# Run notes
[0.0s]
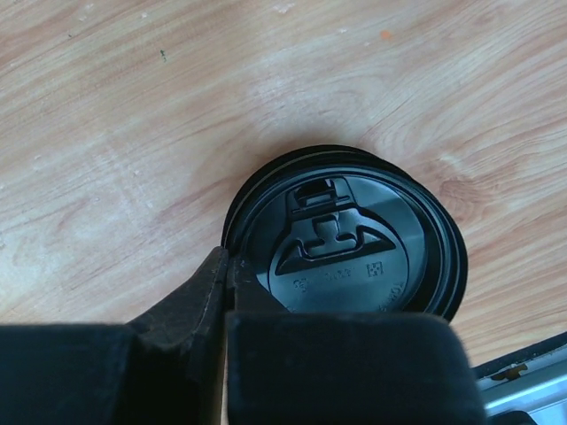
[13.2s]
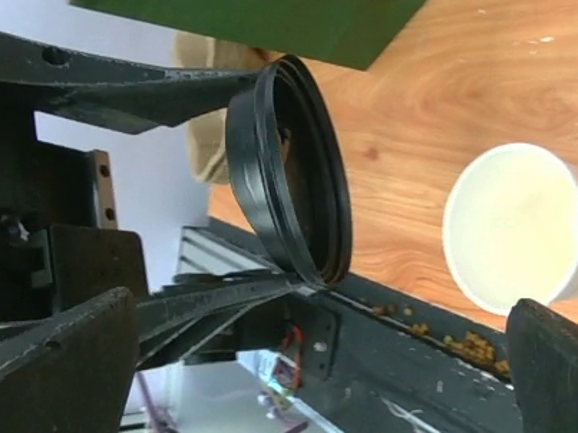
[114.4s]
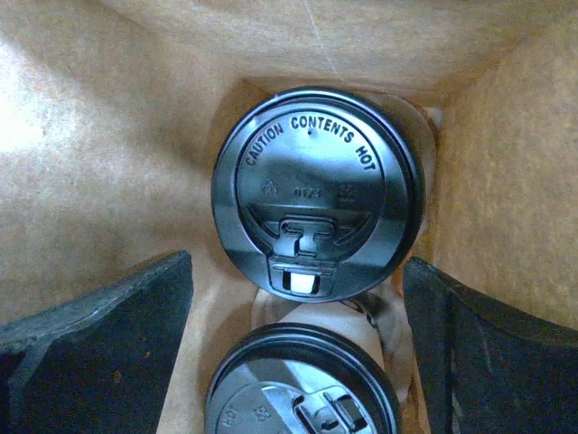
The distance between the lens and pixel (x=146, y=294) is 11 cm.
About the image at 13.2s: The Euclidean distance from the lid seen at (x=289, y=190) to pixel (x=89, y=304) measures 10 cm.
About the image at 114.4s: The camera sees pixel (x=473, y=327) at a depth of 8 cm.
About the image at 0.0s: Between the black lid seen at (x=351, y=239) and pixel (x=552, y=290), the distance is 14 cm.
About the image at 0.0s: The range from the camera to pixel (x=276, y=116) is 17 cm.
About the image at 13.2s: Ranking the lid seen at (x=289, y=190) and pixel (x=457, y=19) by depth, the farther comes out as pixel (x=457, y=19).
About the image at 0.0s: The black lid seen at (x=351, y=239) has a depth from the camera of 15 cm.
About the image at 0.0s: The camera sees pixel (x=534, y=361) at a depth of 25 cm.
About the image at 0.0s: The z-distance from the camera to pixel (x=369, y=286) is 16 cm.
